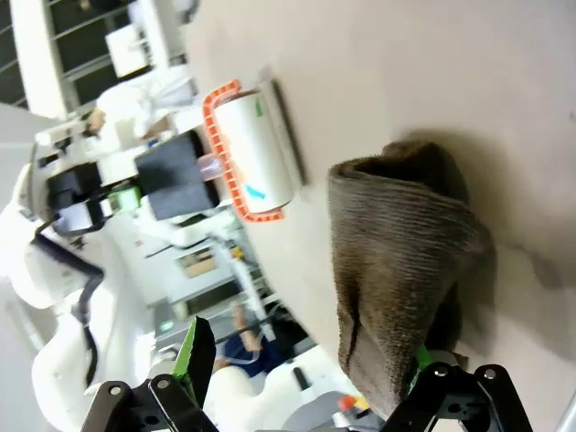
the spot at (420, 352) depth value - 12 centimeters
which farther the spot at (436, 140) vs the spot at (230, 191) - the spot at (230, 191)
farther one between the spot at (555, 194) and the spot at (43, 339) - the spot at (43, 339)
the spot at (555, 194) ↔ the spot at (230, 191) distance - 28 centimeters
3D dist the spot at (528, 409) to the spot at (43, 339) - 308 centimeters
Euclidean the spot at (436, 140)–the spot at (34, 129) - 495 centimeters
